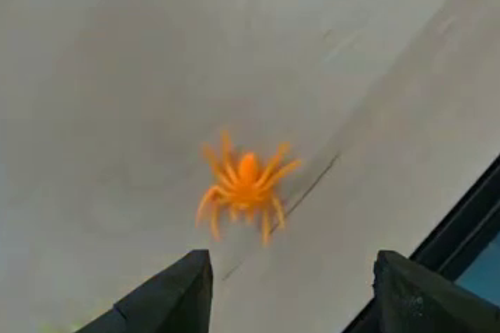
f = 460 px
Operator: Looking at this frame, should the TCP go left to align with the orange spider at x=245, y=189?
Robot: Yes.
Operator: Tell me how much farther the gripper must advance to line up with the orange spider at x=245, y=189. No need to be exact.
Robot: Along where the gripper points, the separation between its tips and the orange spider at x=245, y=189 is 3 cm.
